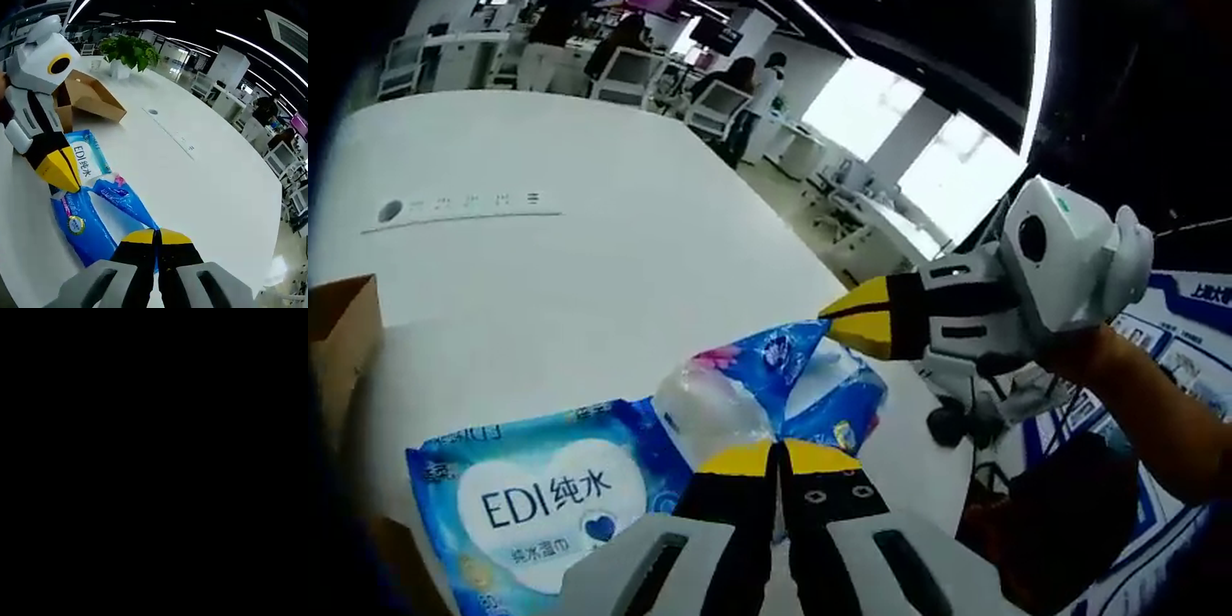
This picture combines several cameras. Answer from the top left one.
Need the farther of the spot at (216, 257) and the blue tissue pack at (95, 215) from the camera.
the spot at (216, 257)

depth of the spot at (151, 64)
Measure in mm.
around 689 millimetres

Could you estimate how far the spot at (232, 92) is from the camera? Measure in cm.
around 418.8 centimetres

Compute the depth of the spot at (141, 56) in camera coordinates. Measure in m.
around 0.602 metres

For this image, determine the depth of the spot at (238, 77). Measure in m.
around 4.056 metres

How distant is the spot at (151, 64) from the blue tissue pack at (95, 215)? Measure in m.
around 0.831 metres

